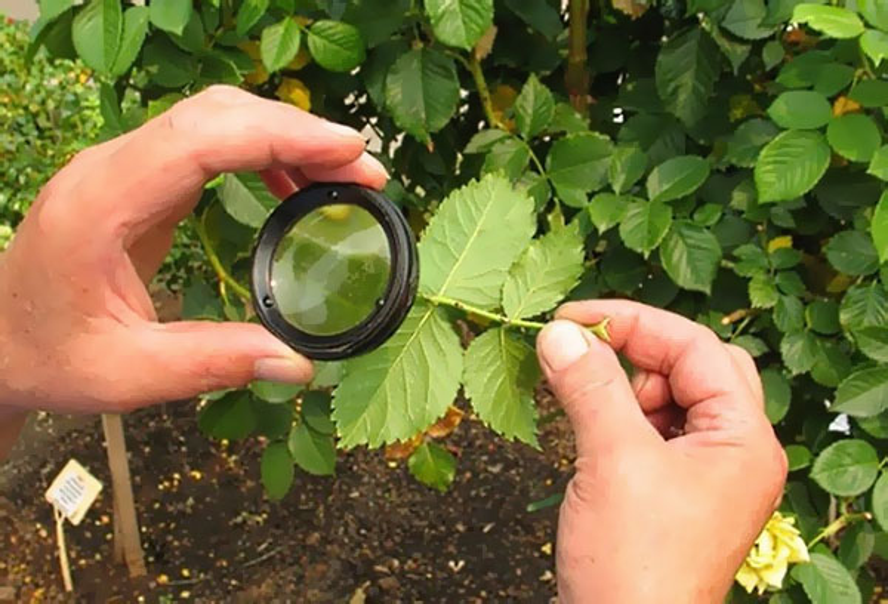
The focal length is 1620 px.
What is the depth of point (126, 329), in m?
0.540
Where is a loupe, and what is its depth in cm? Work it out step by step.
Position in the image: (335, 271)
Endpoints: (307, 356), (361, 187)
Span in the image = sqrt((361 - 307)^2 + (356 - 187)^2) = 177 px
Actual span ≈ 6.0 cm
Depth = focal length * actual span / span in the image = 1620 * 6.0 / 177 = 54.9 cm
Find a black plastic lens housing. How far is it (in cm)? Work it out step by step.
Position in the image: (382, 307)
Endpoints: (329, 358), (347, 184)
Span in the image = sqrt((347 - 329)^2 + (358 - 184)^2) = 175 px
Actual span ≈ 5.7 cm
Depth = focal length * actual span / span in the image = 1620 * 5.7 / 175 = 52.8 cm
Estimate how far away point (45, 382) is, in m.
0.555
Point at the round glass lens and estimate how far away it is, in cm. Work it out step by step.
Position in the image: (330, 270)
Endpoints: (301, 329), (361, 207)
Span in the image = sqrt((361 - 301)^2 + (329 - 207)^2) = 136 px
Actual span ≈ 4.6 cm
Depth = focal length * actual span / span in the image = 1620 * 4.6 / 136 = 54.8 cm
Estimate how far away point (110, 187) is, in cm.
51.9
